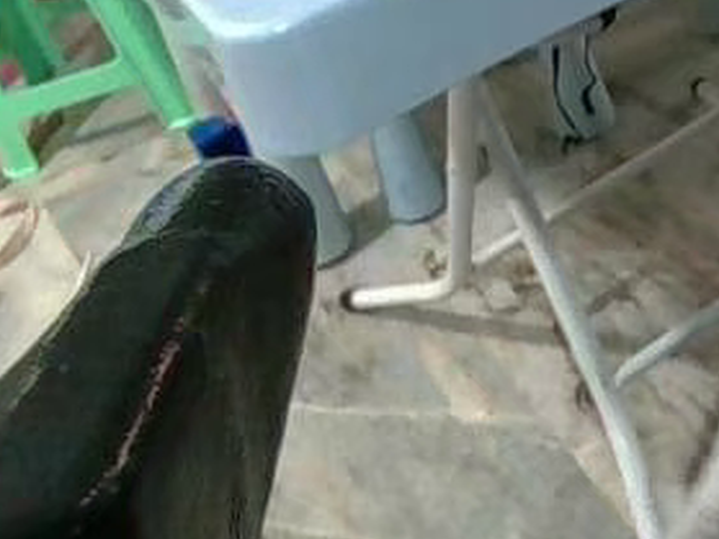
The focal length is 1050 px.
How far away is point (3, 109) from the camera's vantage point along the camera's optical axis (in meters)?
1.66

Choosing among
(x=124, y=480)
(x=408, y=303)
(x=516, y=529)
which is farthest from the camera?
(x=408, y=303)

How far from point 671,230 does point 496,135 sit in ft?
1.41

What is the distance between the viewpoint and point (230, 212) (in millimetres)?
88

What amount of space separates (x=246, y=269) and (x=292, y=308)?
0.055ft

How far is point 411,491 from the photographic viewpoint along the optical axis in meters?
1.07

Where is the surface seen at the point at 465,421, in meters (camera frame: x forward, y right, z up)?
(1.104, 0.112, -0.157)

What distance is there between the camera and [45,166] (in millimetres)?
1728

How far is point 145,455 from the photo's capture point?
0.07 m

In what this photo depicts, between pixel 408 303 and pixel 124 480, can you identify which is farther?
pixel 408 303

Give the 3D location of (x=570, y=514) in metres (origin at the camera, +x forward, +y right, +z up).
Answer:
(0.990, 0.199, -0.229)

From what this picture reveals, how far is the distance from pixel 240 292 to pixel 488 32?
0.23 meters

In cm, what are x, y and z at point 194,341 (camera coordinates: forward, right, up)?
(7.2, -1.0, -0.5)

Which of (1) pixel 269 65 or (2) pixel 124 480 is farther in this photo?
(1) pixel 269 65

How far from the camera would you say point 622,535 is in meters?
0.96

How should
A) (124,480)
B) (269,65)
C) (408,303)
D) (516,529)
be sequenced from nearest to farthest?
(124,480)
(269,65)
(516,529)
(408,303)

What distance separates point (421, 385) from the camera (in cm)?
115.7

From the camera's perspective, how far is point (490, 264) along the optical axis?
124.8 centimetres

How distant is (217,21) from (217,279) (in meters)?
0.23

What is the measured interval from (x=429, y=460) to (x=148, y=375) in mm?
1039

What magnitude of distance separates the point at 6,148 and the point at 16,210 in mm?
108

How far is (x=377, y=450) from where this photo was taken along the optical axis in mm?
1117
